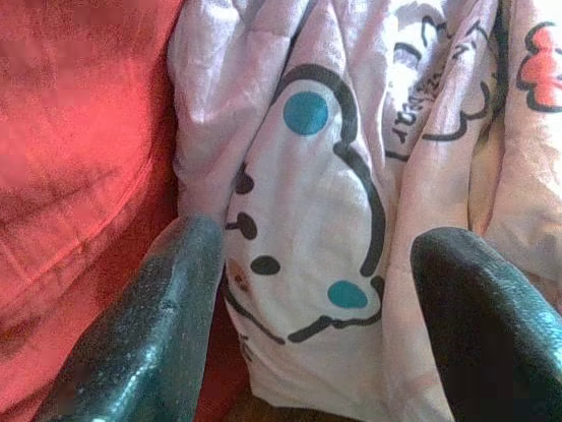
Prompt: Is the point at [394, 235] or is the point at [442, 288] the farther one from the camera?
Response: It would be the point at [394, 235].

Prompt: Compare the point at [249, 45] with the point at [54, 106]: which one is closer to the camera?
Response: The point at [54, 106] is nearer.

Prompt: Quick one: depth of the point at [228, 217]?
Response: Depth: 30.1 cm.

Prompt: What's the distance between the point at [287, 63] and the point at [228, 217]?
Response: roughly 11.4 cm

Prompt: What's the camera's distance to the point at [287, 63]?
Response: That's 25.3 cm.

Prompt: Please tell me the depth of the point at [394, 109] as seen from the camera.
Response: Somewhere near 25.7 cm.

